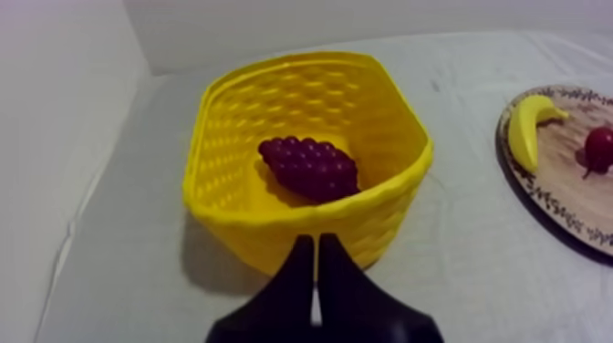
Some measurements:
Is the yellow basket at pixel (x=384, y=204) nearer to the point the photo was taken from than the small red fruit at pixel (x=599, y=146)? yes
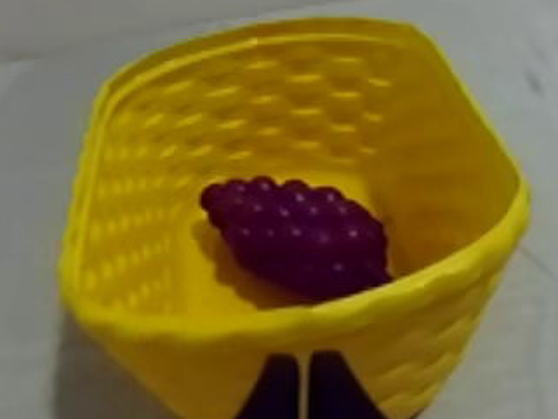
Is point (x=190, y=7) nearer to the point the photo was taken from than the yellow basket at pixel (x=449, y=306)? no
